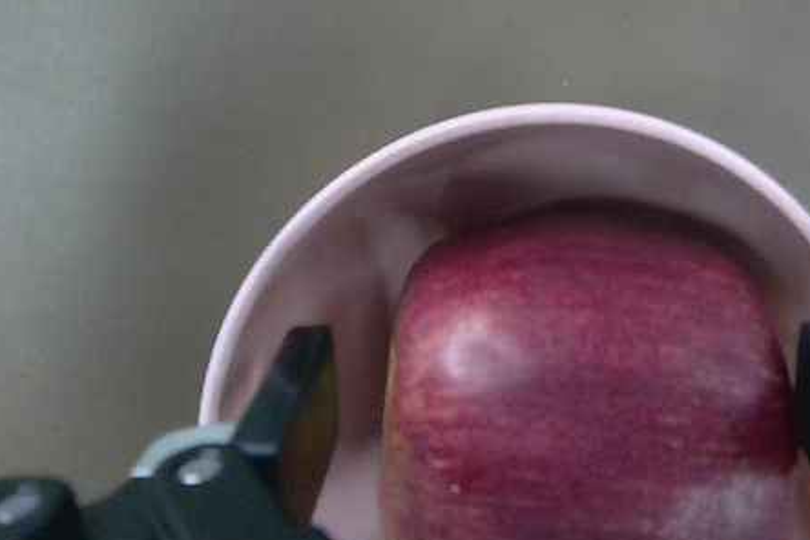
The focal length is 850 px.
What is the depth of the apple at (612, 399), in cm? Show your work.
Physical size ≈ 6.8 cm
Edge pixels: (385, 399), (790, 399)
Size in pixels = 790 - 385 = 405 px
Distance = focal length · physical size / size in pixels = 850 · 6.8 / 405 = 14.3 cm
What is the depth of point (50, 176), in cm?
19.0
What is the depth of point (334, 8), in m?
0.190
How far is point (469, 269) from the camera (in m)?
0.149
